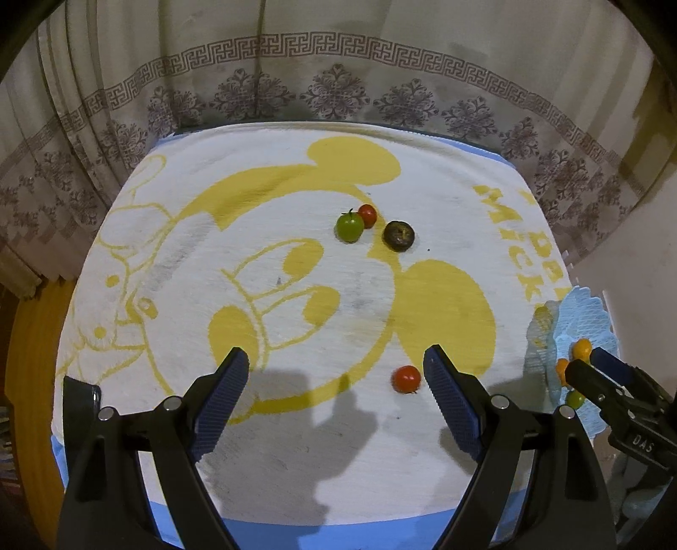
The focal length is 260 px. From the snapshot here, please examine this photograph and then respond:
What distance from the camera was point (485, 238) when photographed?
0.34 meters

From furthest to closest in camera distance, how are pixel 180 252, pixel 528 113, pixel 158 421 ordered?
pixel 528 113 > pixel 180 252 > pixel 158 421

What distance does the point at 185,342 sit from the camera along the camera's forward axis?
0.24 m

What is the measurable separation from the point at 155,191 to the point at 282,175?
211 mm

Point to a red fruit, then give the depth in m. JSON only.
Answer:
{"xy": [406, 379], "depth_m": 0.229}

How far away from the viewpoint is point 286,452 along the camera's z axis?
0.20 meters

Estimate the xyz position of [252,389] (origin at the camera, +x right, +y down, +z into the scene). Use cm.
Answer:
(-8.2, 10.9, 22.8)

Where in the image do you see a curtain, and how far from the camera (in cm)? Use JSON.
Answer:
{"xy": [339, 64], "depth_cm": 36.4}

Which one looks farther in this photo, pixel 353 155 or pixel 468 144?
pixel 468 144

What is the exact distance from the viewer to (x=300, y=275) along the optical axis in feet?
0.95

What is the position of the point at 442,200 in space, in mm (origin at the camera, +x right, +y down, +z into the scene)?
(164, -119, 363)

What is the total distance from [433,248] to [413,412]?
0.20 meters

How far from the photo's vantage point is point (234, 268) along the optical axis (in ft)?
0.93

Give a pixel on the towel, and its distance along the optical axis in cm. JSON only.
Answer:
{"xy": [296, 444], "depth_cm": 20.8}

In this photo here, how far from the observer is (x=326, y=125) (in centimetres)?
42.3

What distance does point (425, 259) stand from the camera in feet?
1.03

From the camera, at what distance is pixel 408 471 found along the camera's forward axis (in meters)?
0.20

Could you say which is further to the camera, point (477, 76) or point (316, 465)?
point (477, 76)

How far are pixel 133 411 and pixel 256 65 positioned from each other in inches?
22.50

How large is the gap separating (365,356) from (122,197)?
1.503 feet
